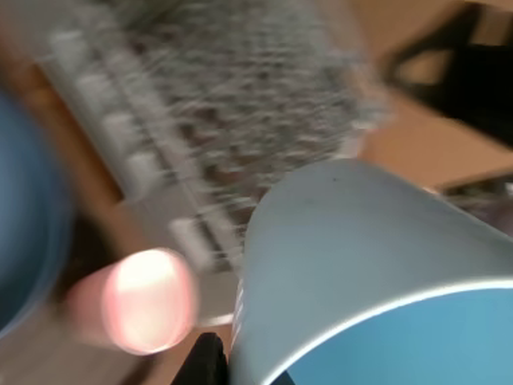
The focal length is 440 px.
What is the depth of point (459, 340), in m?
0.123
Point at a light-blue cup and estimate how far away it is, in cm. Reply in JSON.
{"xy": [433, 337], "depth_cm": 12.7}
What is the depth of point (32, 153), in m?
0.334
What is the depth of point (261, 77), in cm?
63.8
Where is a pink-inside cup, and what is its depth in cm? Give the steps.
Pixel: (134, 301)
Endpoints: (116, 263), (157, 351)
Apparent size = sqrt((157 - 116)**2 + (351 - 263)**2) = 97 px
True size ~ 7.3 cm
Depth = focal length * true size / apparent size = 440 * 7.3 / 97 = 33.1 cm
